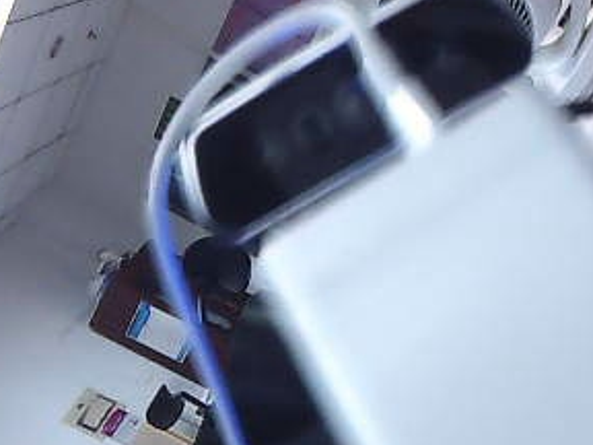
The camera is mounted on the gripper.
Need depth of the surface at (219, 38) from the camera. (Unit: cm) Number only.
600
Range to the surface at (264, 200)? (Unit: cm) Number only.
19
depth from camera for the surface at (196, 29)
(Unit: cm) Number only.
601
